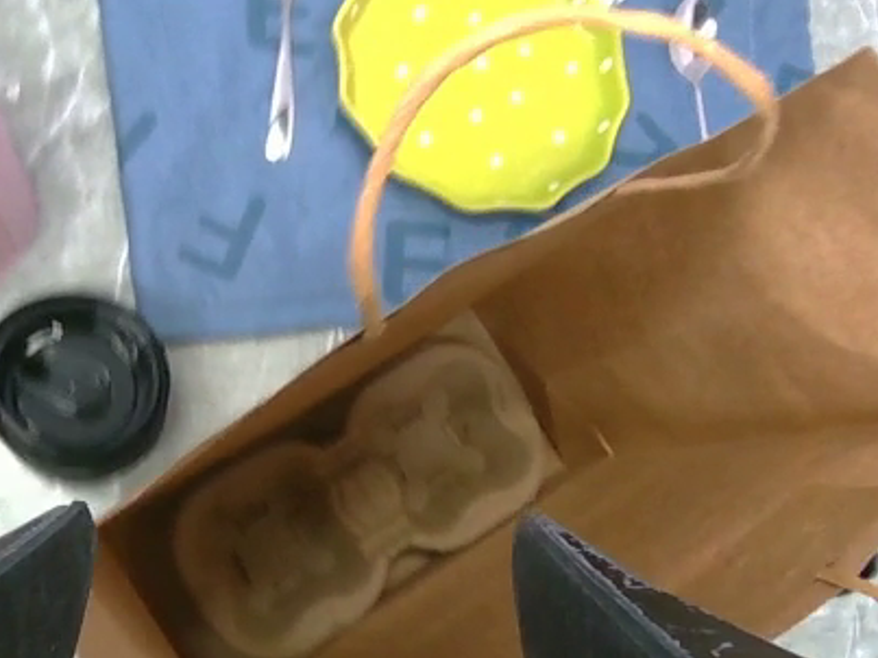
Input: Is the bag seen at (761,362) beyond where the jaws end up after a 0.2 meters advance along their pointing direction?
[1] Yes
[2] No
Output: [2] No
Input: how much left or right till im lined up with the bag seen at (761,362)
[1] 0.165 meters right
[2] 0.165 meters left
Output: [1] 0.165 meters right
